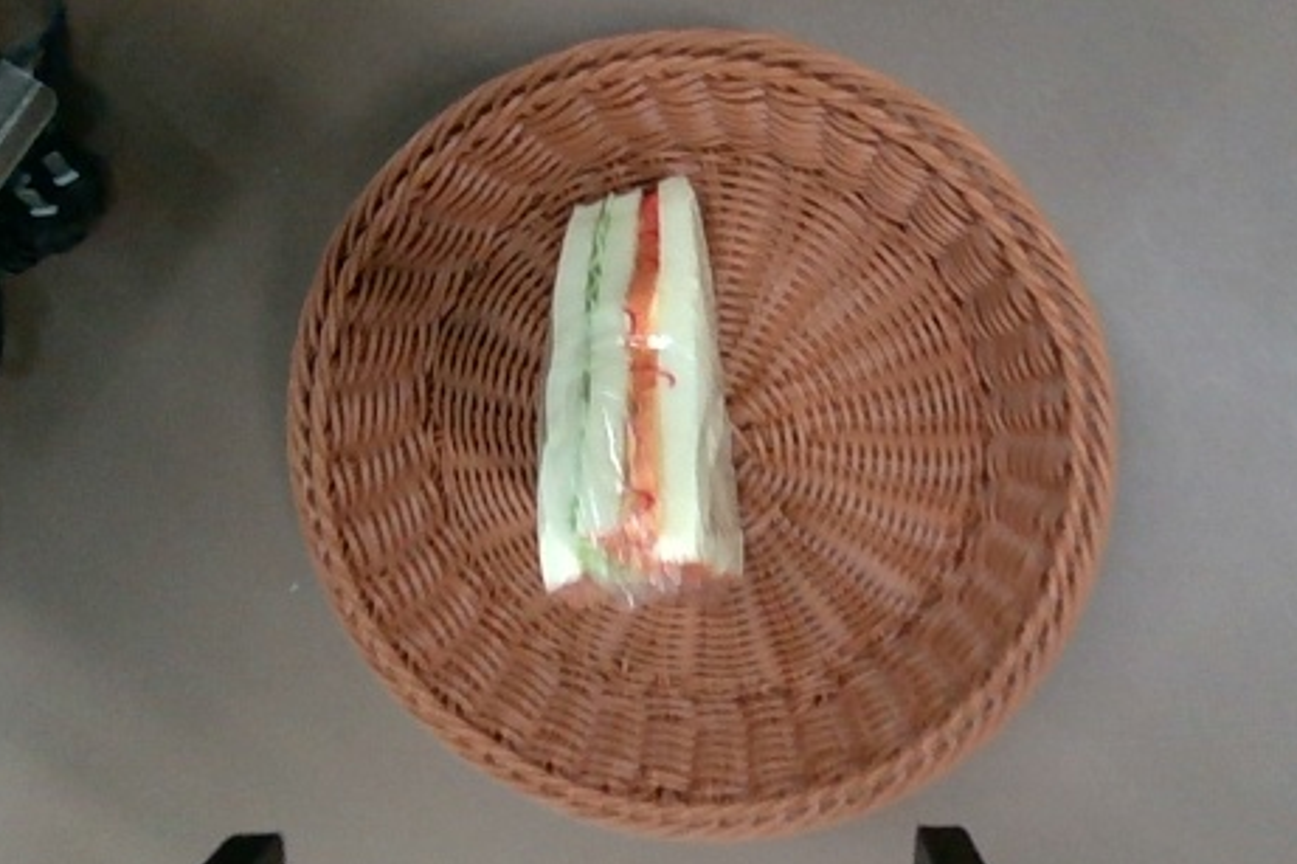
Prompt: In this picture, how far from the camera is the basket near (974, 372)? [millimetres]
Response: 416

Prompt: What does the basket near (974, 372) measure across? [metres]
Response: 0.292

